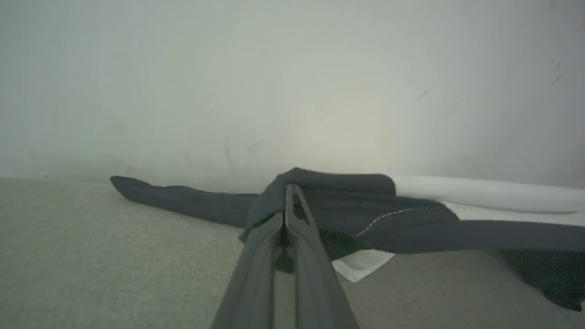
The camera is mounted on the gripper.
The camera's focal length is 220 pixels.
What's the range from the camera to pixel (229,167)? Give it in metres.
0.375
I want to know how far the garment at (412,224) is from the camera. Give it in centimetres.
13.4
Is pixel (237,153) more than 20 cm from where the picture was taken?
Yes.
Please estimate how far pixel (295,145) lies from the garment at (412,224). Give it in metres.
0.225
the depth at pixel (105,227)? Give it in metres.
0.189
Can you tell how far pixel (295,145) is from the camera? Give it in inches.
13.4
